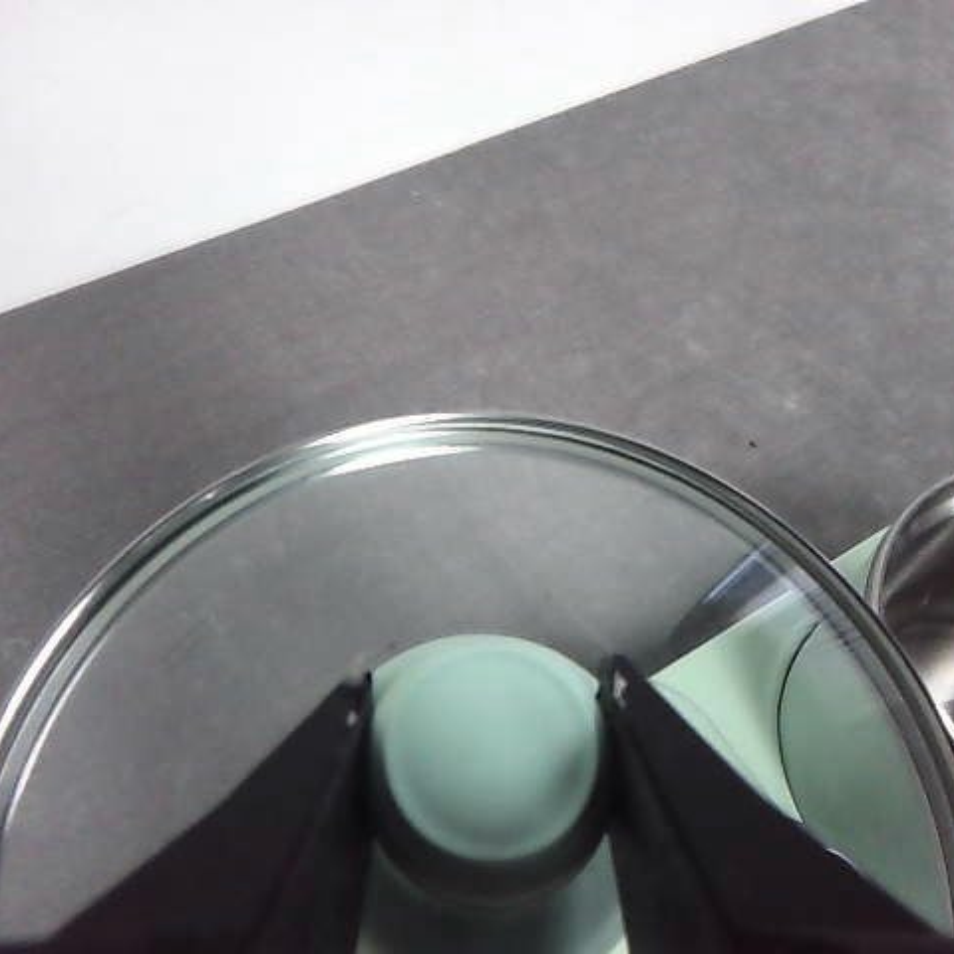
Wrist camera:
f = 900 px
[request] The lid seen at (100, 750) stays put; if you carried the mint-green knob there, would you move it right or left across the image?
[reply] Left.
[request] Given a 0.01 metres finger opening, is the mint-green knob too wide?
[reply] Yes.
